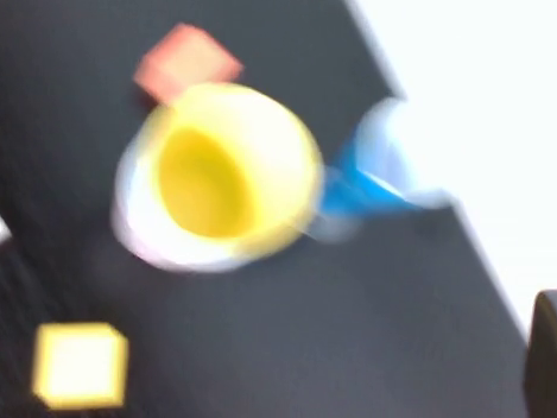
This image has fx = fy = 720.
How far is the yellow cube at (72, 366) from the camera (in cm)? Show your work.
Real size ≈ 5.1 cm
Edges: (35, 366), (126, 366)
Apparent size = 126 - 35 = 91 px
Depth = focal length * real size / apparent size = 720 * 5.1 / 91 = 40.4 cm
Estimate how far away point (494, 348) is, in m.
0.540
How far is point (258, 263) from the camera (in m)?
0.482
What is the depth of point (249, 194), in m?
0.396
